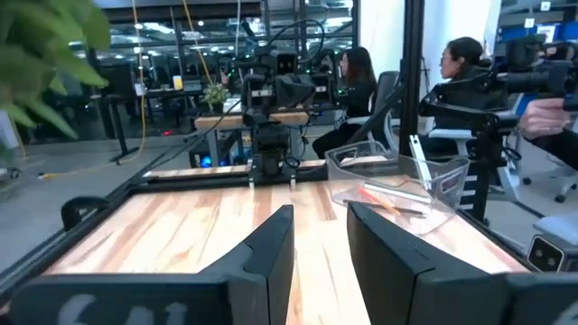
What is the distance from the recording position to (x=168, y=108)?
4475 mm

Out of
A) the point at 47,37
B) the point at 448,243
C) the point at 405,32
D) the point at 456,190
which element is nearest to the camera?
the point at 47,37

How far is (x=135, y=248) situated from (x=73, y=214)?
241mm

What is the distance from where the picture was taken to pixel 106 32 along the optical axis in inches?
7.89

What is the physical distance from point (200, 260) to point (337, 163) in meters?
0.38

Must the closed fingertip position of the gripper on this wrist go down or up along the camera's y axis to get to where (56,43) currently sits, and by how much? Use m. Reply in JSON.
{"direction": "up", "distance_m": 0.090}

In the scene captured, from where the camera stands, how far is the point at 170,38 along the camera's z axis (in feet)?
13.17

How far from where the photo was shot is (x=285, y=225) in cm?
8.4

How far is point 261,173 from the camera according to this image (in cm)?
79.6

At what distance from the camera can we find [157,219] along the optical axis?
2.036 ft

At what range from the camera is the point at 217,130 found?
7.015 feet

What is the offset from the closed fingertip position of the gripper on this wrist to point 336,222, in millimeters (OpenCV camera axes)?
(76, 93, 459)

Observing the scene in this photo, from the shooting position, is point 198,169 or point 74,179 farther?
point 74,179

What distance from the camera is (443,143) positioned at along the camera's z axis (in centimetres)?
143.8

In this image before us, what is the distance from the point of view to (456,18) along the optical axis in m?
2.80

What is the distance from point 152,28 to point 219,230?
433.5cm

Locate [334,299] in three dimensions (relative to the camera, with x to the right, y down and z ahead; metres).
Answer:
(0.055, 0.173, 0.377)

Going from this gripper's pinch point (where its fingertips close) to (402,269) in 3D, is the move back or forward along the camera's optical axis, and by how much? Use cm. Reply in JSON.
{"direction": "back", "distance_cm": 4.7}

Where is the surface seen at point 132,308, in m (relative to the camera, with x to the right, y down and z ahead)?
(-0.020, 0.018, 0.036)

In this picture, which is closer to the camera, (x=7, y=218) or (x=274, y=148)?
(x=274, y=148)

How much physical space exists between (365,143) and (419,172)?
143 millimetres

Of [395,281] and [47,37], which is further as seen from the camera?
[47,37]

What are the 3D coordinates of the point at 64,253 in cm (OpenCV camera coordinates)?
(-40.2, 15.6, 51.2)

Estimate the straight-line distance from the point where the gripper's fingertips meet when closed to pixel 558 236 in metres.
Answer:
0.45

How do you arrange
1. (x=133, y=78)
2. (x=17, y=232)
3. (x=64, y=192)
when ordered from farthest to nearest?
(x=133, y=78), (x=64, y=192), (x=17, y=232)

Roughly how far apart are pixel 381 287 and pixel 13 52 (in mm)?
213

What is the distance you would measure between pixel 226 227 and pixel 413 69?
0.57m
